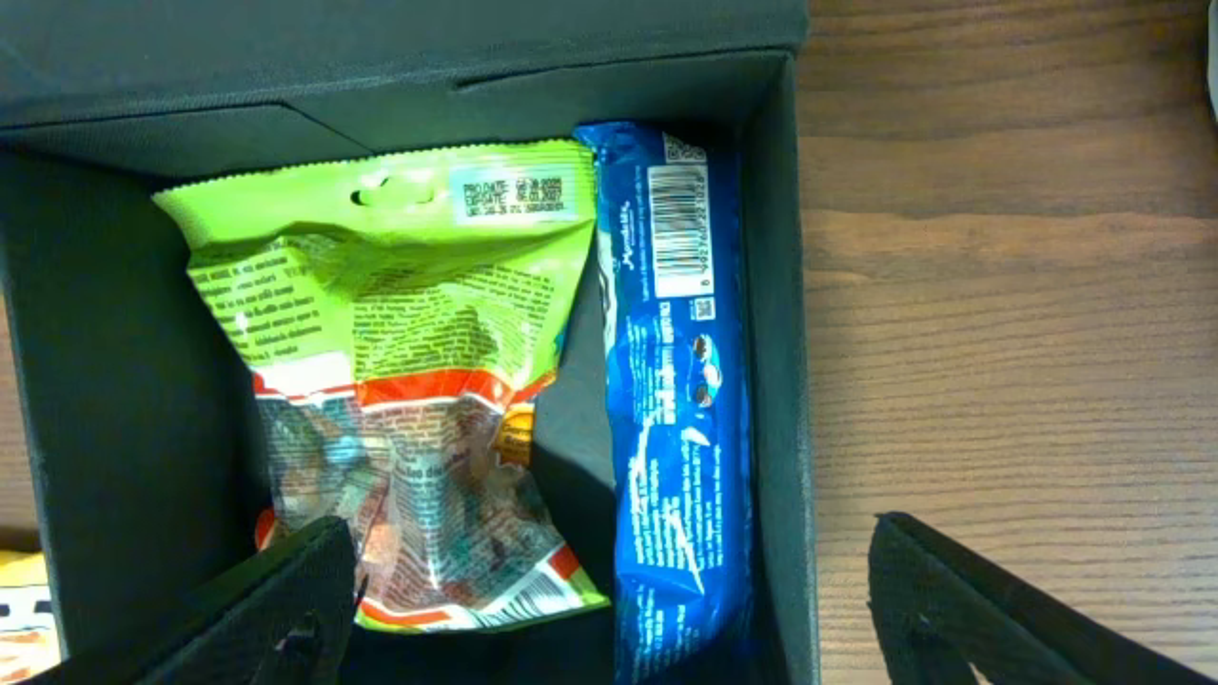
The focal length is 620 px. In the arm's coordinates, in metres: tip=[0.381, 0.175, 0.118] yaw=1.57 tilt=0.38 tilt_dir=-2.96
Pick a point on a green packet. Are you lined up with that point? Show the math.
Green packet: at (387, 265)
Where the gripper would land: (626, 443)
Error right in the picture ≈ -0.072 m
Error up in the picture ≈ 0.052 m
Picture right, in the arm's axes = (cos(yaw), sin(yaw)) = (cos(1.57), sin(1.57)) = (0.001, 1.000)
Picture up, in the arm's axes = (-sin(yaw), cos(yaw)) = (-1.000, 0.001)
Move = error right · picture right + error up · picture up = -0.072 · (0.001, 1.000) + 0.052 · (-1.000, 0.001) = (-0.052, -0.072) m
New position = tip + move = (0.381, 0.175) + (-0.052, -0.072) = (0.329, 0.103) m
Distance to move = √((-0.052)² + (-0.072)²) = 0.089 m
Lined up (within 0.02 m)? 0.089 ≥ 0.02, so no
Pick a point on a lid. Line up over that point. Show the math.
Lid: at (99, 58)
Where the gripper would land: (626, 443)
Error right in the picture ≈ -0.124 m
Error up in the picture ≈ 0.098 m
Picture right, in the arm's axes = (cos(yaw), sin(yaw)) = (cos(1.57), sin(1.57)) = (0.001, 1.000)
Picture up, in the arm's axes = (-sin(yaw), cos(yaw)) = (-1.000, 0.001)
Move = error right · picture right + error up · picture up = -0.124 · (0.001, 1.000) + 0.098 · (-1.000, 0.001) = (-0.098, -0.124) m
New position = tip + move = (0.381, 0.175) + (-0.098, -0.124) = (0.283, 0.051) m
Distance to move = √((-0.098)² + (-0.124)²) = 0.158 m
Lined up already (within 0.02 m)? 0.158 ≥ 0.02, so no
